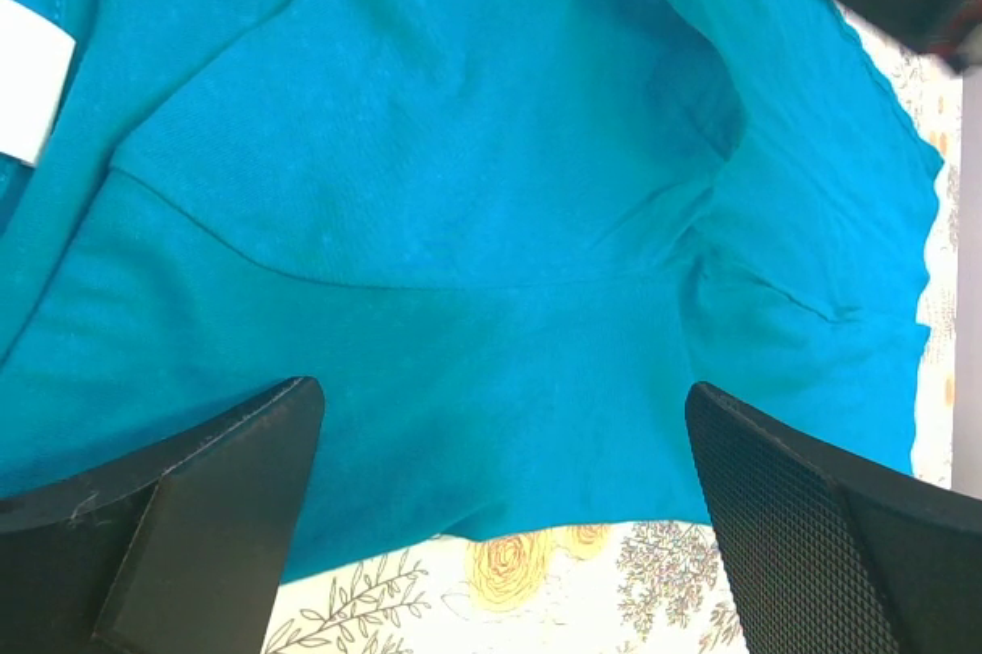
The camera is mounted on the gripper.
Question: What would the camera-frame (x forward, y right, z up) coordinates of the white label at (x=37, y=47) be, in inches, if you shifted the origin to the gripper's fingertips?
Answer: (-1.4, -3.3, 2.7)

